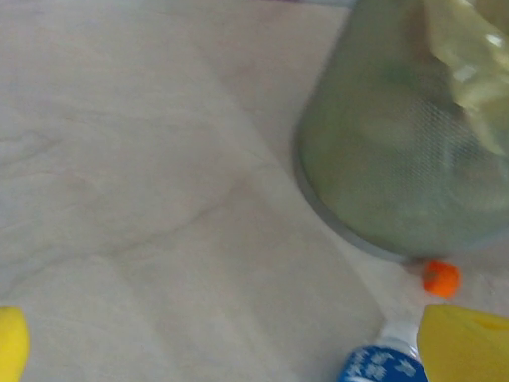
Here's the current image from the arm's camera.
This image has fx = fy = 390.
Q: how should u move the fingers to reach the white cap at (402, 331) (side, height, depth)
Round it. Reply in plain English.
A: My fingers reach the white cap at (402, 331) once I move 14 centimetres to the right, 17 centimetres down and 15 centimetres forward.
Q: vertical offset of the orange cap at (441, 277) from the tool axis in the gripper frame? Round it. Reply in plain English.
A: The gripper's vertical error to the orange cap at (441, 277), expressed in its own frame, is 15 centimetres down.
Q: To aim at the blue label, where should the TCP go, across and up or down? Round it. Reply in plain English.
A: To aim the arm at the blue label, jog it 11 centimetres to the right and 16 centimetres down.
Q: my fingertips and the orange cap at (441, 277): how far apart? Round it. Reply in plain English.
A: Distance from the fingertips to the orange cap at (441, 277): 31 centimetres.
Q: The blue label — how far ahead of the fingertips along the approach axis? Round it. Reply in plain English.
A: The fingertips would come level with the blue label after a forward move of 10 centimetres.
